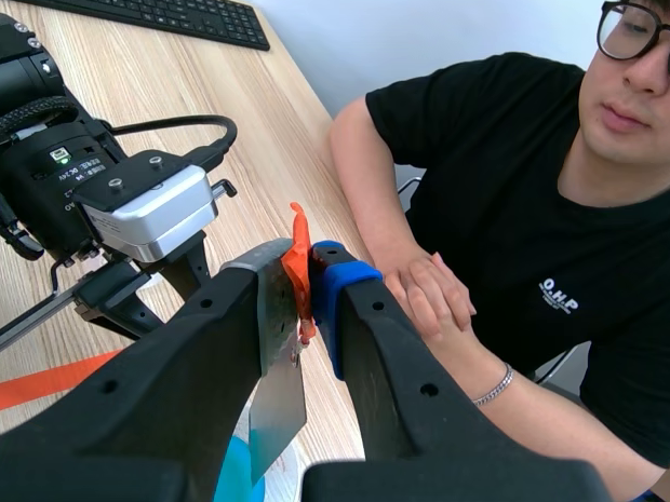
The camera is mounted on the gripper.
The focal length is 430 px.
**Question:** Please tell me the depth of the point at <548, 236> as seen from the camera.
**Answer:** It's roughly 54.2 cm from the lens.

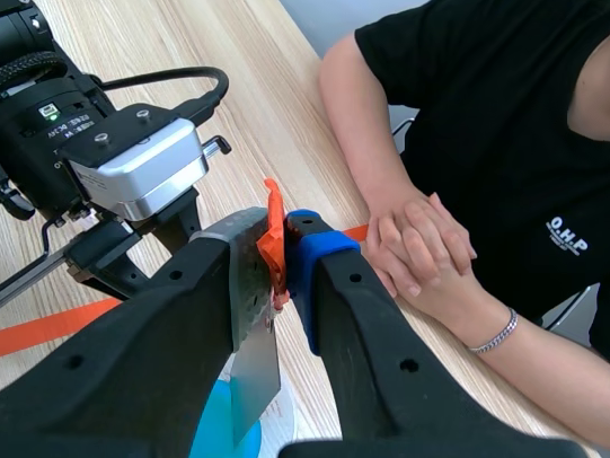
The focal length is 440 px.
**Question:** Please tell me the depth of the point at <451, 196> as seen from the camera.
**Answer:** It's roughly 63.4 cm from the lens.

